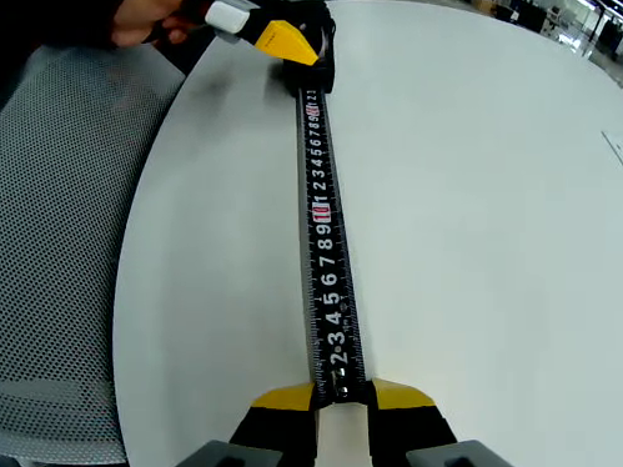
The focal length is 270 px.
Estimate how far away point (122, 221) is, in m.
0.193
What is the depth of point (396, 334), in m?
0.134
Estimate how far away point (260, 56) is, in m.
0.255
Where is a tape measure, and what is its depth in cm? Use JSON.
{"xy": [332, 325], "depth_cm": 12.2}
